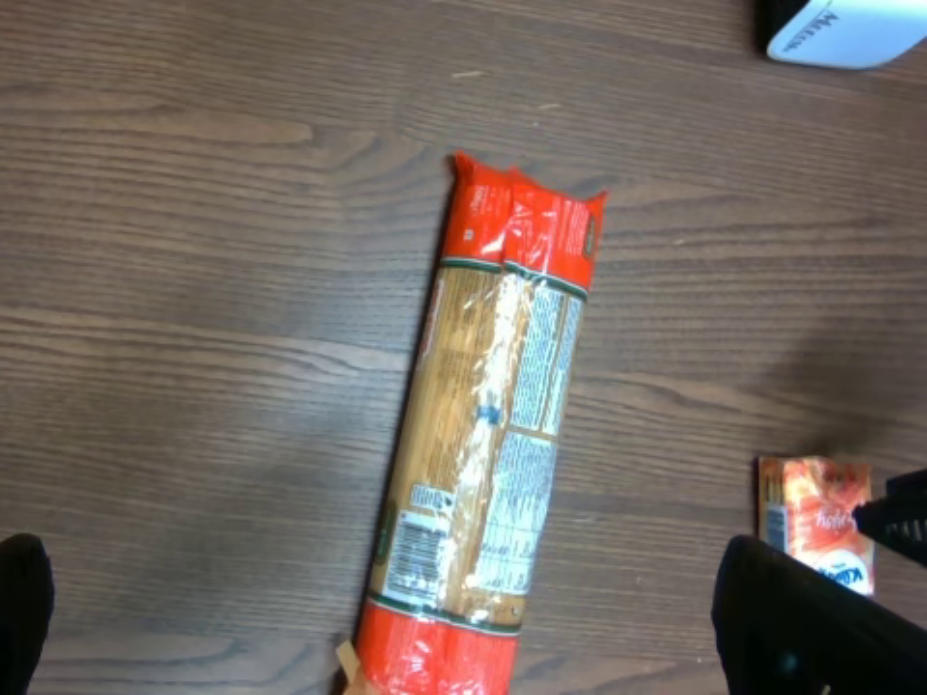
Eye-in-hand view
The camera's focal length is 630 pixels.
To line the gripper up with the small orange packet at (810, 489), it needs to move 0.249 m to the right.
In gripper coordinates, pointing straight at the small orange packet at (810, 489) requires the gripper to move down.
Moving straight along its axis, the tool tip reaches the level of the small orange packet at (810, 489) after 0.214 m.
